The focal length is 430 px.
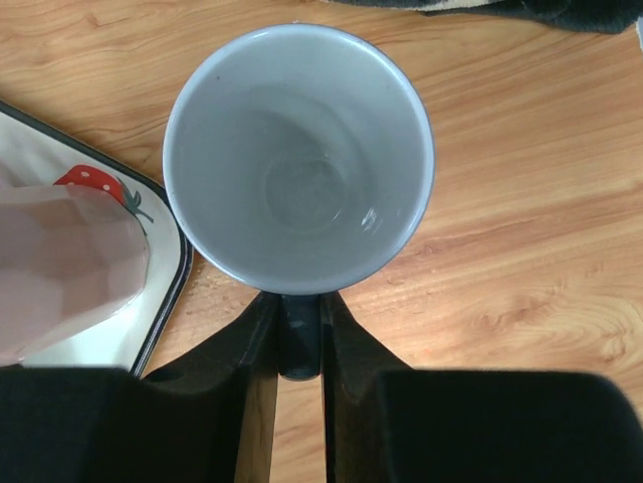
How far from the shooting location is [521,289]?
0.873 ft

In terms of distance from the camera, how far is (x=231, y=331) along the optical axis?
0.328 feet

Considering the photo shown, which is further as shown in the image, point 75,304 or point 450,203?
point 450,203

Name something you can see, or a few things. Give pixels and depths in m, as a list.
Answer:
- pale grey ceramic mug (298, 151): 0.144 m

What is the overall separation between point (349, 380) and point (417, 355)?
21.7 cm

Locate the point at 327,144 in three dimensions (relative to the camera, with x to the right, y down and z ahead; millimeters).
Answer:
(2, -31, 140)

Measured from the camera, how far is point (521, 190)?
0.258 metres

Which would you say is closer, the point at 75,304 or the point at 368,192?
the point at 368,192

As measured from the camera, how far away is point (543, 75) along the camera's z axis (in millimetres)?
249

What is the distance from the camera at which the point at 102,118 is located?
258mm

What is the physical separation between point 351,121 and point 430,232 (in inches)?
5.98

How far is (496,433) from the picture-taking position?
3.1 cm

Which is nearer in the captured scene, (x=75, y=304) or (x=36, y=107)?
(x=75, y=304)

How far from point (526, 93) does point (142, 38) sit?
22.8 centimetres

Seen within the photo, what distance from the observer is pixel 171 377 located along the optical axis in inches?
2.82

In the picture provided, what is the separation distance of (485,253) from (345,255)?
0.174m

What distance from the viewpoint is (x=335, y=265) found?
11.4 cm

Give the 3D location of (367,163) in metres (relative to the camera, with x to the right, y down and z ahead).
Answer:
(0.014, -0.023, 0.130)
